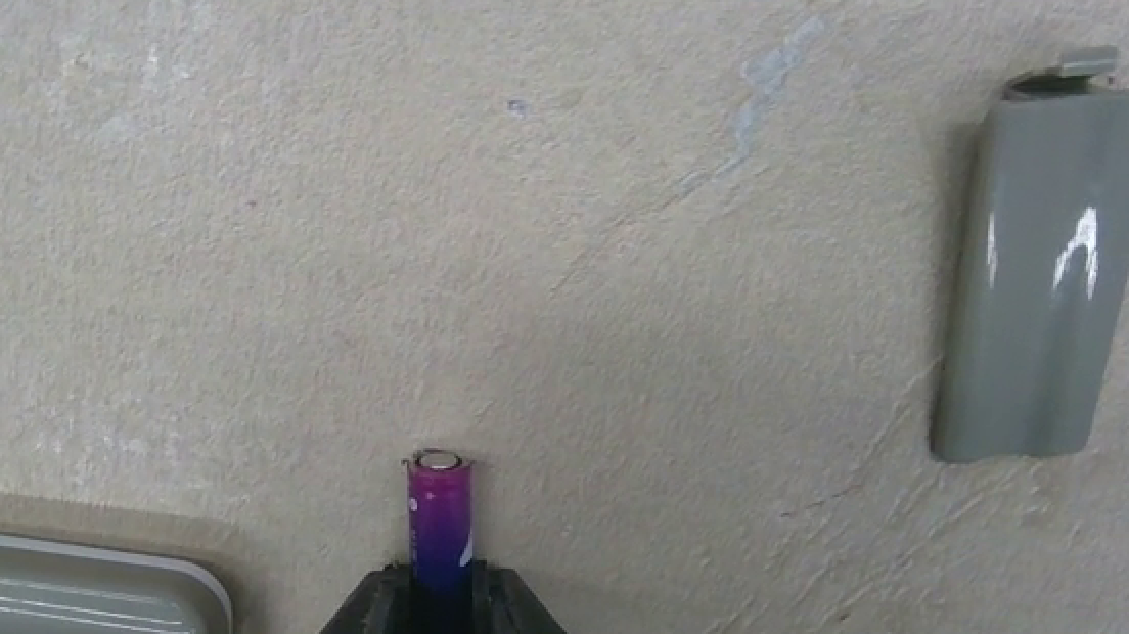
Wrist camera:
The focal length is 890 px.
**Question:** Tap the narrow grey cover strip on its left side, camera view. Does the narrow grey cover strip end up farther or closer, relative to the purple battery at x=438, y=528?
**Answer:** farther

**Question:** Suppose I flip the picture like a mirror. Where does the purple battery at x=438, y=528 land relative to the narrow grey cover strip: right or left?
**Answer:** right

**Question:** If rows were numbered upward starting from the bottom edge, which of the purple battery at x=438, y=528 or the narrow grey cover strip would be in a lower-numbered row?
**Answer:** the purple battery

